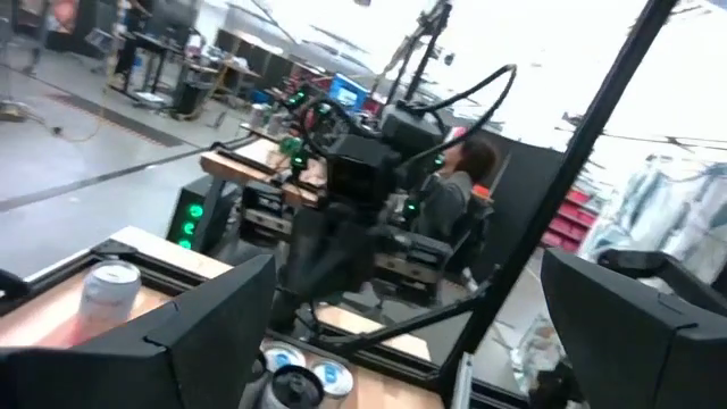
- Tell me whether the lid at (297, 386) is above or below the gripper axis in the wrist view, and how far.
A: down 226 mm B: up 226 mm
- A
- L/R offset to the lid at (297, 386) from the tips?
A: right 77 mm B: left 77 mm
- B
- Where do I need to move, side to side and up and down, to be pointing at the silver can at (334, 375)?
A: left 47 mm and up 266 mm B: right 47 mm and up 266 mm C: right 47 mm and down 266 mm D: left 47 mm and down 266 mm
- D
